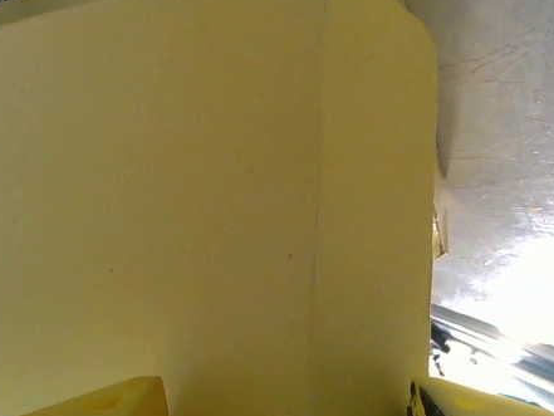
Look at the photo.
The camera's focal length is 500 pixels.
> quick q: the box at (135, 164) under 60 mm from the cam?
no
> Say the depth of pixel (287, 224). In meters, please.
~0.084 m
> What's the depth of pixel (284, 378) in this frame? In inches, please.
~3.3 in
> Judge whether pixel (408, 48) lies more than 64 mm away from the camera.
yes
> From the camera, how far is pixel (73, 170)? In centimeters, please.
~10.9 cm
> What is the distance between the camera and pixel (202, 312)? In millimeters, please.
~93 mm
